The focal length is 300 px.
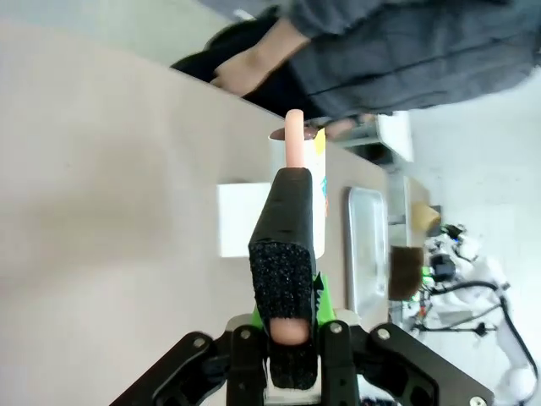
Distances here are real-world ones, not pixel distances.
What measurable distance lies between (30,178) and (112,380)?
228mm

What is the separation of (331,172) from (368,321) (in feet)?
1.667

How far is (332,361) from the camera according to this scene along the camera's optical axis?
90mm

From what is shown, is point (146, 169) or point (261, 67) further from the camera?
point (261, 67)

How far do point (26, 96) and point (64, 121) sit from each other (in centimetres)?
5.2

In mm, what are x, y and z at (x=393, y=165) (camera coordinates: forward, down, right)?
(4058, -756, 1648)

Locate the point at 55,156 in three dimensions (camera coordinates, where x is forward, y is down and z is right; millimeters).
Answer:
(240, -61, -216)

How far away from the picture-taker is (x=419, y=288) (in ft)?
2.654

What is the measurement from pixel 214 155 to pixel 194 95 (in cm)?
9.0

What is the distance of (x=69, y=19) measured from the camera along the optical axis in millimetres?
840

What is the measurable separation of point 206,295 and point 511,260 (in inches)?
165.15

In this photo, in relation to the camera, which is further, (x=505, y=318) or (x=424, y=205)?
(x=424, y=205)

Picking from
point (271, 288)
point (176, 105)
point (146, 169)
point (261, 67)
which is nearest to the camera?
point (271, 288)

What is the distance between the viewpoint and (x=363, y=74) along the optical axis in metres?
0.549

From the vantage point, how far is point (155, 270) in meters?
0.336

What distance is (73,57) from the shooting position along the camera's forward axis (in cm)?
24.3

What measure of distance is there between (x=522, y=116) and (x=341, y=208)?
4.068 metres

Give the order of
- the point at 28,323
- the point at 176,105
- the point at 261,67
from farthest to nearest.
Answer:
the point at 261,67 → the point at 176,105 → the point at 28,323

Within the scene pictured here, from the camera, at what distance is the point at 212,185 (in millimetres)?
415

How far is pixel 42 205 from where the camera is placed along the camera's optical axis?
230 millimetres

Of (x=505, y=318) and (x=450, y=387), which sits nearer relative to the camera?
(x=450, y=387)

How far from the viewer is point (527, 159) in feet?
9.803

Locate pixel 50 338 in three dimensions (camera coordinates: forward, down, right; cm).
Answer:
(22.3, 11.6, -22.0)
